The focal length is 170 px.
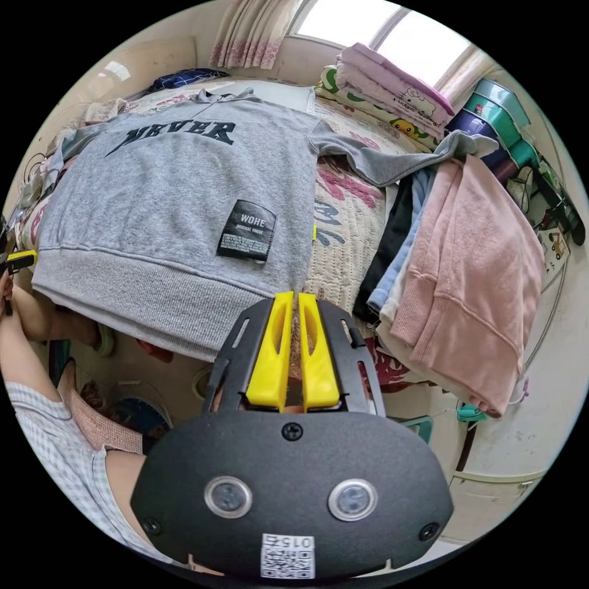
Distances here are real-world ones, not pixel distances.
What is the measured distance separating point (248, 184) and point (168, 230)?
0.141 meters

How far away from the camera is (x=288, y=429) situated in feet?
0.154

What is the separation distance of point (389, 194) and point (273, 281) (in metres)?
0.403

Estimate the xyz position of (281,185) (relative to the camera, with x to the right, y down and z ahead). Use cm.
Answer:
(-2.2, -20.0, 26.3)

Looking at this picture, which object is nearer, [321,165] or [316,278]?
[316,278]

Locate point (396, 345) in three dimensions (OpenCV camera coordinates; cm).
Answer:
(14.3, 6.3, 21.1)

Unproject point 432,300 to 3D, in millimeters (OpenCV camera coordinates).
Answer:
(182, 0, 183)

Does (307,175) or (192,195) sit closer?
(192,195)

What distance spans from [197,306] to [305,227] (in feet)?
0.594

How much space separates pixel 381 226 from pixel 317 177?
18.6 cm

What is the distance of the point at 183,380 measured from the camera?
595mm

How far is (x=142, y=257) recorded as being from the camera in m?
0.164

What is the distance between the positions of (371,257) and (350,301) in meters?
0.107

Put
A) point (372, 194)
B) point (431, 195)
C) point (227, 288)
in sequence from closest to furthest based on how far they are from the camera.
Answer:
point (227, 288) < point (431, 195) < point (372, 194)

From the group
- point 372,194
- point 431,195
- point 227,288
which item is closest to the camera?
point 227,288

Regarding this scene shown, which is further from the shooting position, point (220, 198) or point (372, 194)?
point (372, 194)

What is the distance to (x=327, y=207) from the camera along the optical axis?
317mm

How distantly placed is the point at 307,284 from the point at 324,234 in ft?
0.328

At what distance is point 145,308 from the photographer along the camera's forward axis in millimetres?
153

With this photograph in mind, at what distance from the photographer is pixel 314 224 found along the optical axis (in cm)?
28.6

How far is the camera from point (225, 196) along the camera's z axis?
0.226 m

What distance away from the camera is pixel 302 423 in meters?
0.047

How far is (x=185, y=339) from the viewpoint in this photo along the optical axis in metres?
0.161
